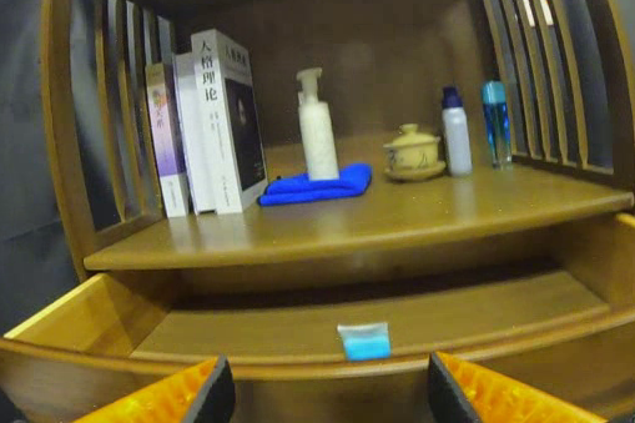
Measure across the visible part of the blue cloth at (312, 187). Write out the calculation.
Real size ≈ 14.8 cm
Endpoints: (258, 199), (371, 176)
Size in the image = √((371 − 258)² + (199 − 176)²) = 115 px
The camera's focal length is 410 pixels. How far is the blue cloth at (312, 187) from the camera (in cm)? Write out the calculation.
Distance = focal length × real size / size in the image = 410 × 14.8 / 115 = 52.8 cm
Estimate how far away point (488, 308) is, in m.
0.365
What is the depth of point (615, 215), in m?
0.296
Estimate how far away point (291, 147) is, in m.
0.658
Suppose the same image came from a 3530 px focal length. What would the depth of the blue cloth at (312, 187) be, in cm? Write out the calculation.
Distance = focal length × real size / size in the image = 3530 × 14.8 / 115 = 454.3 cm
